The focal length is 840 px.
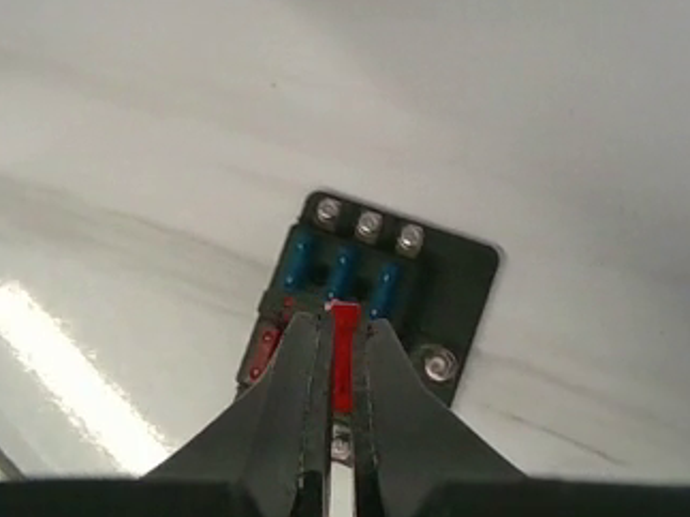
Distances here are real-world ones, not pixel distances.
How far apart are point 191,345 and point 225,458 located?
0.222 metres

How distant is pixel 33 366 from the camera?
0.311 meters

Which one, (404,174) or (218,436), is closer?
(218,436)

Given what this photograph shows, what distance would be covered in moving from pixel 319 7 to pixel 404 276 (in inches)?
4.25

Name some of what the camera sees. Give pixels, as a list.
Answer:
- tiny red fuse [347,336]

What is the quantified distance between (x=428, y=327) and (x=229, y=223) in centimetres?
8.1

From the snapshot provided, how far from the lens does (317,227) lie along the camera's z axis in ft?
0.945

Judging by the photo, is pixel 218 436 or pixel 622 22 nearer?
pixel 218 436

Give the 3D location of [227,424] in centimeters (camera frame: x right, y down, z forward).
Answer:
(-1.3, 1.8, 9.4)

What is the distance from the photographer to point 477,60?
294 mm

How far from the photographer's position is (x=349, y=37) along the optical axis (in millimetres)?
303

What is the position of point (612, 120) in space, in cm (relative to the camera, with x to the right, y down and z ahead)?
(9.1, -4.7, 28.3)

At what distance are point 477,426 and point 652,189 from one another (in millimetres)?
98

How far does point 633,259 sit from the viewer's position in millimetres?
277

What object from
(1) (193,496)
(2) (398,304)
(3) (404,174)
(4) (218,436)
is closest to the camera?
(1) (193,496)

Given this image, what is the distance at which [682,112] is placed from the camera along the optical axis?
279 mm

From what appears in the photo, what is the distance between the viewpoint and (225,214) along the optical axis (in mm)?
304

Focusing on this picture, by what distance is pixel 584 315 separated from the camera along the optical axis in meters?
0.278
